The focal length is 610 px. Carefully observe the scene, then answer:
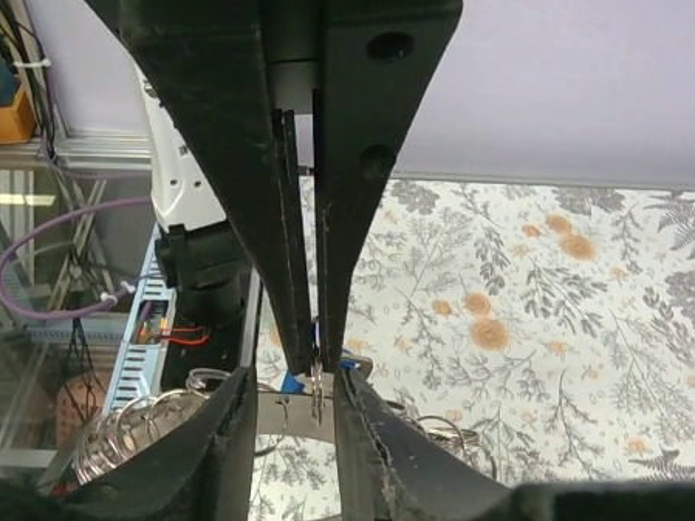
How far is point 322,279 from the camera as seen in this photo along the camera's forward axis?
0.509 ft

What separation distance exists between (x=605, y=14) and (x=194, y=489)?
30.56 inches

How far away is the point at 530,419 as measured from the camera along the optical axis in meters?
0.554

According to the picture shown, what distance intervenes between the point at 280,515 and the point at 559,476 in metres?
0.239

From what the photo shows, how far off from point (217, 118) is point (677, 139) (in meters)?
0.868

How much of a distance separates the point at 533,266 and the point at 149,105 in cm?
45.5

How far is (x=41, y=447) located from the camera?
1.618ft

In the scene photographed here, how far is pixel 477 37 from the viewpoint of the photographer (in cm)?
73.4

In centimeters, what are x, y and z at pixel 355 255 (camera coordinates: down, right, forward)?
(-0.1, 0.2, 15.0)

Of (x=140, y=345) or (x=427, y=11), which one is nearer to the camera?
(x=427, y=11)

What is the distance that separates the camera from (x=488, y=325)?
629 millimetres

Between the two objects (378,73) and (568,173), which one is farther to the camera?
(568,173)

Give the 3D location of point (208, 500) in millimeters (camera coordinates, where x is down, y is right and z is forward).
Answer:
(28, -16, 67)

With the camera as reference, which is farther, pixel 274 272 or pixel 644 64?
pixel 644 64

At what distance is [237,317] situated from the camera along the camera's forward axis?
23.38 inches

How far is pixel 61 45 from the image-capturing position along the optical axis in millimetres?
719

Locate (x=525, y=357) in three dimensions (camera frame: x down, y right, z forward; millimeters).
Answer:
(96, 174, 604)

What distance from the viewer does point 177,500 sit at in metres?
0.067

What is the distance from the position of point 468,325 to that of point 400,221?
16.4 cm

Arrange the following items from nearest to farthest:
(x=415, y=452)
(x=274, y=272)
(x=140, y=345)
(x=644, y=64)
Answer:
(x=415, y=452)
(x=274, y=272)
(x=140, y=345)
(x=644, y=64)

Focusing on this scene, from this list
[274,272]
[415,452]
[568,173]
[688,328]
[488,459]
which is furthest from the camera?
[568,173]

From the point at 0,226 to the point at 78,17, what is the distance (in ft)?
0.852

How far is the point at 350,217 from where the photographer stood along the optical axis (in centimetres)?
14.2
